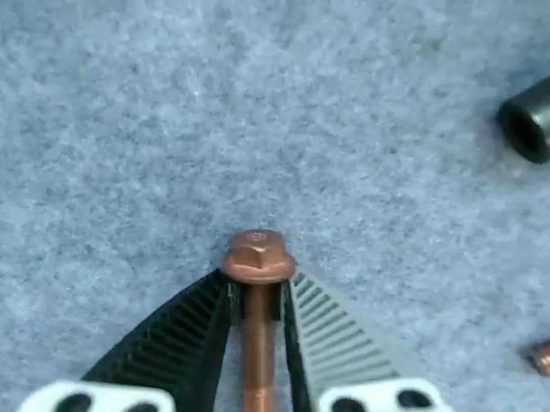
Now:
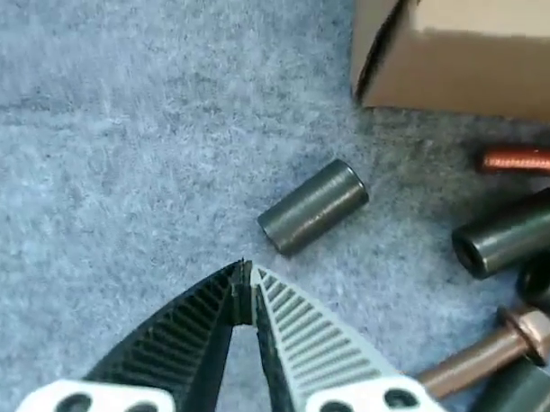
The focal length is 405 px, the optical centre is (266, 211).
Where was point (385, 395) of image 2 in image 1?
on the gripper
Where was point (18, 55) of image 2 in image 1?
out of view
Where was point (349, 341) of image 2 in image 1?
on the gripper
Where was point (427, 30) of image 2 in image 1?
out of view
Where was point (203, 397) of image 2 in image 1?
on the gripper
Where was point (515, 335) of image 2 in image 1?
out of view
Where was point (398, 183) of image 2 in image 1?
out of view
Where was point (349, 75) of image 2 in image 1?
out of view
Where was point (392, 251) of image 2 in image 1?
out of view
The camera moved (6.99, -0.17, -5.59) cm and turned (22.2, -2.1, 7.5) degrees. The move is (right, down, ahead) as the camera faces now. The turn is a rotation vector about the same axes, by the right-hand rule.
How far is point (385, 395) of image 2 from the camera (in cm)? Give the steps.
Match in image 1: it moves with the camera, so can't triangulate
Estimated depth ≈ 7.5 cm
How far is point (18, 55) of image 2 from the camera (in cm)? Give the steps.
Match in image 1: out of view, so can't triangulate
Estimated depth ≈ 15.1 cm
